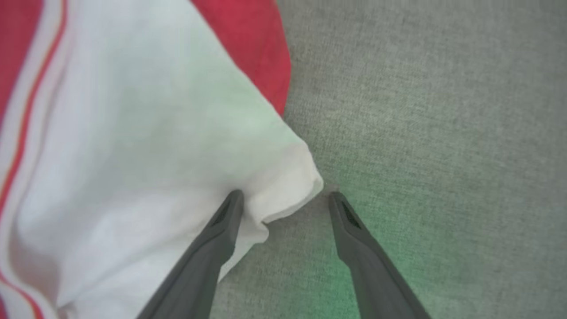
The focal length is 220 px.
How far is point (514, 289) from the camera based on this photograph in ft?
0.307

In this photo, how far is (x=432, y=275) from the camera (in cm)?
9.6

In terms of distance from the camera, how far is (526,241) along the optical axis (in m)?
0.094
